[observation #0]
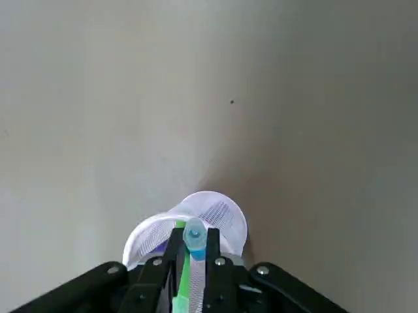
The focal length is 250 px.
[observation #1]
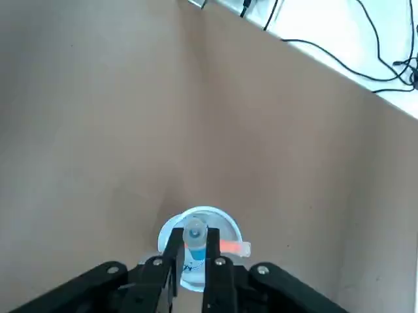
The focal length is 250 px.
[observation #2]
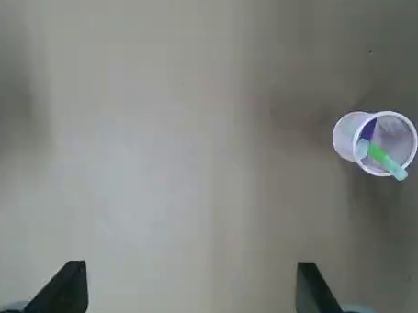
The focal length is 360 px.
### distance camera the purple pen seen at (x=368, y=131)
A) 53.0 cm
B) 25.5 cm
A

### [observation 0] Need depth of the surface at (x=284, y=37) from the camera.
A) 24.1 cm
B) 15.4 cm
A

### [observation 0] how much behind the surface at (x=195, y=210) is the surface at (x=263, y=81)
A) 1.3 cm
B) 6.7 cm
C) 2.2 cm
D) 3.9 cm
D

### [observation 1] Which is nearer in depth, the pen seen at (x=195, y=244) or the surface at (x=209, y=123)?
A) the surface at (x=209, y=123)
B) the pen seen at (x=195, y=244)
B

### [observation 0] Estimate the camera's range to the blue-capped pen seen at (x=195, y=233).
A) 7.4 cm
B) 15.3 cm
B

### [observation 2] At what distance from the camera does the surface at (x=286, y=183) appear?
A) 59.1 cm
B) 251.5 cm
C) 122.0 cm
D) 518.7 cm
A

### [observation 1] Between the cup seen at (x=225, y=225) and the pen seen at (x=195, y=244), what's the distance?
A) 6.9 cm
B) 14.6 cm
B

